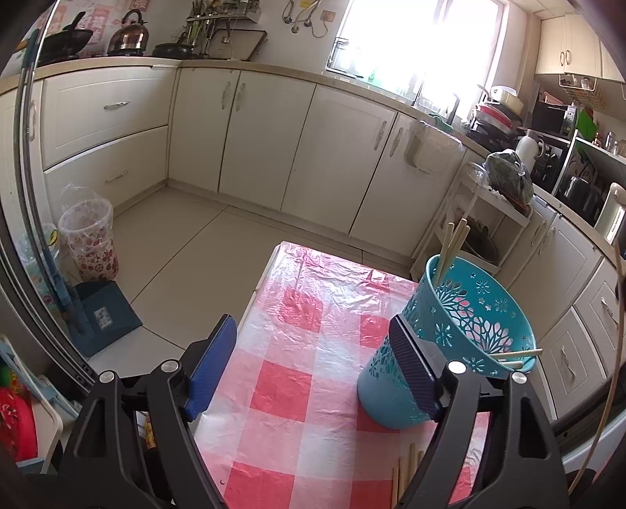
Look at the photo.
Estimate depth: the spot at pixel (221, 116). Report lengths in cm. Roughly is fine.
98cm

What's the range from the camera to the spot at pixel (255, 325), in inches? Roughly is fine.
10in

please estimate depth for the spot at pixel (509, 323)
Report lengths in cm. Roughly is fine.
17cm

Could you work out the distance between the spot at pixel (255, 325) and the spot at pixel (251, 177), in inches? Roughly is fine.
41in

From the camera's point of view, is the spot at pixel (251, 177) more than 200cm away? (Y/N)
N

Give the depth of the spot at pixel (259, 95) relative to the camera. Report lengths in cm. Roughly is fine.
91cm

